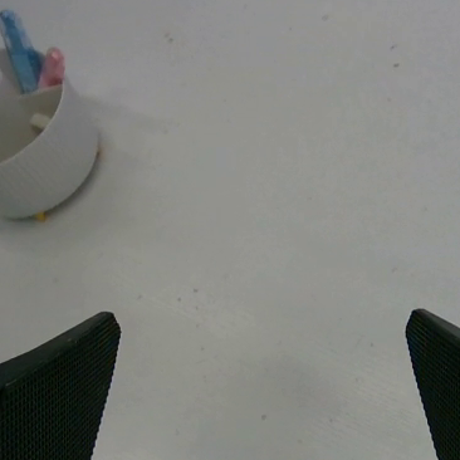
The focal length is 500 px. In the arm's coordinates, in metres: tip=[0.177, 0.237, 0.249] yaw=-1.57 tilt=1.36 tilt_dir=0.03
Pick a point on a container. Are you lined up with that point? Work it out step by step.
Container: at (32, 172)
Going straight down, the gripper lands at: (316, 431)
Offset right in the picture ≈ -0.231 m
Offset up in the picture ≈ 0.207 m
Picture right, in the arm's axes = (cos(yaw), sin(yaw)) = (cos(-1.57), sin(-1.57)) = (0.001, -1.000)
Picture up, in the arm's axes = (-sin(yaw), cos(yaw)) = (1.000, 0.001)
Move = offset right * picture right + offset up * picture up = -0.231 * (0.001, -1.000) + 0.207 * (1.000, 0.001) = (0.207, 0.231) m
New position = tip + move = (0.177, 0.237) + (0.207, 0.231) = (0.384, 0.468) m
Distance to move = sqrt(0.207^2 + 0.231^2) = 0.310 m
Lined up (within 0.02 m)? 0.310 >= 0.02, so no
